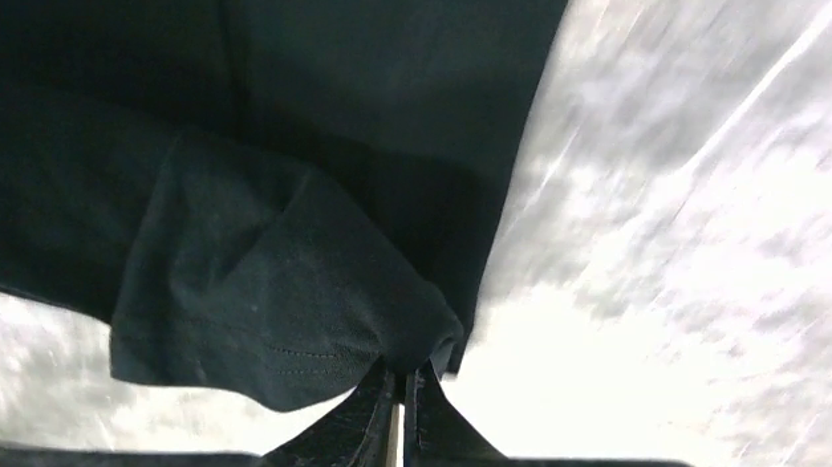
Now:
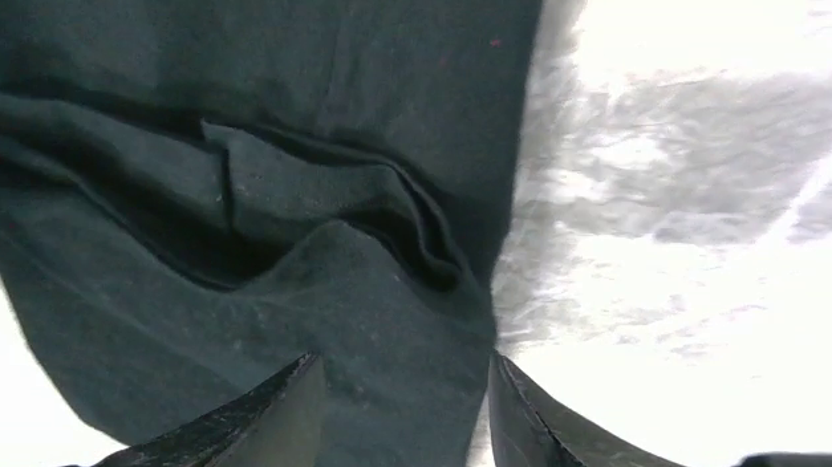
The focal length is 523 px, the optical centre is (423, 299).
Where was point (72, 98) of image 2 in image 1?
out of view
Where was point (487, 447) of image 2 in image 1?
[548, 121]
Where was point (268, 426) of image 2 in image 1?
on the gripper
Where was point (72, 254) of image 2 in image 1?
out of view
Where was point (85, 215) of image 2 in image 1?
out of view
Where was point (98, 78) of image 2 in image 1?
out of view
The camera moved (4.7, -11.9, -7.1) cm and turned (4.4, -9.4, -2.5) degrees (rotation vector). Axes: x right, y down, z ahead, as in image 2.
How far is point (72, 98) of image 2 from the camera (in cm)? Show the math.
Same point in image 1: out of view, so can't triangulate
Estimated depth ≈ 19.6 cm
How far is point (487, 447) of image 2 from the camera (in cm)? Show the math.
Same point in image 1: (548, 121)
Lens distortion: small
Without the rotation = (548, 121) rotated by (-4.4, 9.4, 2.5) degrees = (646, 164)
Disparity in y = 164 - 447 = -283 px
Pixels from centre = 164 - 299 = -135 px
Depth = (focal length · move down - pixels from centre · move ahead) / disparity = (523 · (-11.9) - (-135) · (-7.1)) / (-283) = (-6223.7 - 958.5) / (-283) = -7182.2 / (-283) = 25.4 cm
